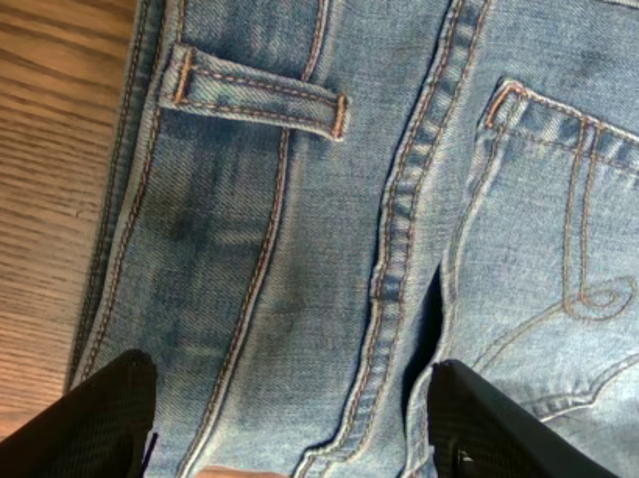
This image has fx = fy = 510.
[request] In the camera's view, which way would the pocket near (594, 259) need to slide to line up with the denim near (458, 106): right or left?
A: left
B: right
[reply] A
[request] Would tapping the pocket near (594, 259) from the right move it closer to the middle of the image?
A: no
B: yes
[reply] B
